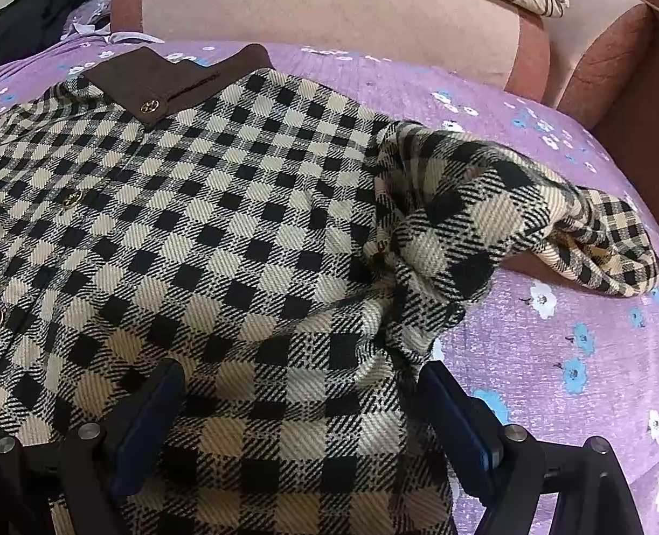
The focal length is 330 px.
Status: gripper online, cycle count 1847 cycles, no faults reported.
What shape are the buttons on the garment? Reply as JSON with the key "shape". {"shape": "round"}
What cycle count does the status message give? 1847 cycles
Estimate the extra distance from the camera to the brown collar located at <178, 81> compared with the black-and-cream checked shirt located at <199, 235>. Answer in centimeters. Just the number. 7.4
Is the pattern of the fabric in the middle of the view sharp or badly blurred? Fairly sharp
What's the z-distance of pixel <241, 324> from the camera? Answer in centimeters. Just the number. 13.9
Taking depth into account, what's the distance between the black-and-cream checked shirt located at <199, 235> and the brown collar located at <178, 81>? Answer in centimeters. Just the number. 17.7
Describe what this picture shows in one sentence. A black-and-cream checked shirt with a brown collar lies on a purple floral sheet, with two dark gripper fingers reaching in from the bottom of the view.
